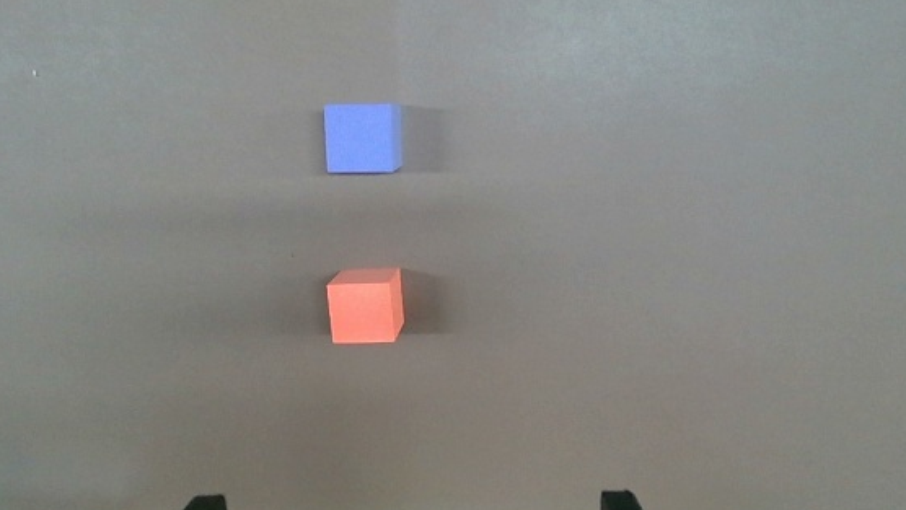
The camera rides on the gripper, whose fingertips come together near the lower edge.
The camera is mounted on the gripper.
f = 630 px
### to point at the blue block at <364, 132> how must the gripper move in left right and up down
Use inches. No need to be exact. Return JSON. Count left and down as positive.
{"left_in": 3, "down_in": -5}

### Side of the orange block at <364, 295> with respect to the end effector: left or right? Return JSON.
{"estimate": "left"}

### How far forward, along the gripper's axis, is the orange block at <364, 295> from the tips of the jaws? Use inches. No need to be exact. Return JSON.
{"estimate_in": 17}

